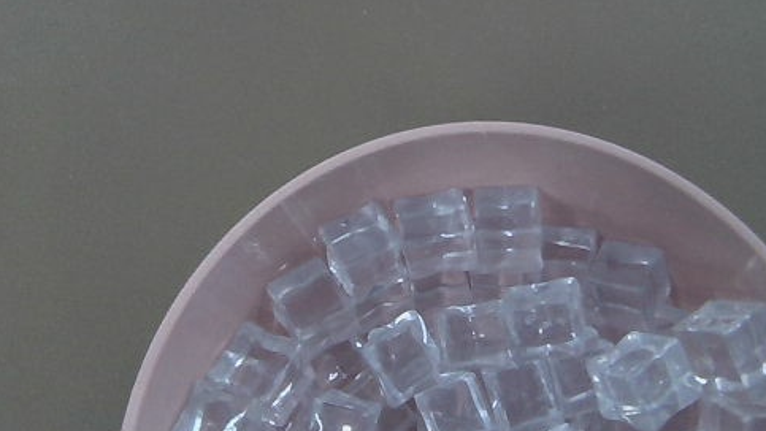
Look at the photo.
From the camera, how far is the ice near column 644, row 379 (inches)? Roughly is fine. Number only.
9
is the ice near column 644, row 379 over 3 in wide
No.
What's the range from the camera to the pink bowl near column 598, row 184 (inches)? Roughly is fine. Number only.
9
